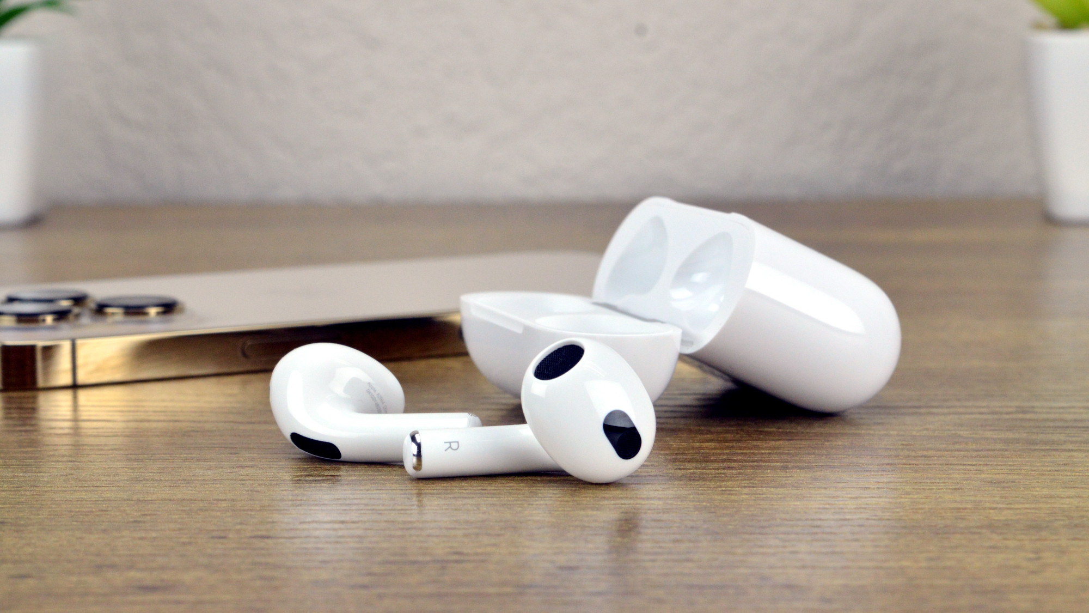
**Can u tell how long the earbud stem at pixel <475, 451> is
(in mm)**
about 17 mm

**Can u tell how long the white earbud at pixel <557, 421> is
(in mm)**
about 30 mm

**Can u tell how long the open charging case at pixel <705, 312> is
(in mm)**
about 59 mm

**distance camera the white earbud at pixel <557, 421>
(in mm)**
about 188 mm

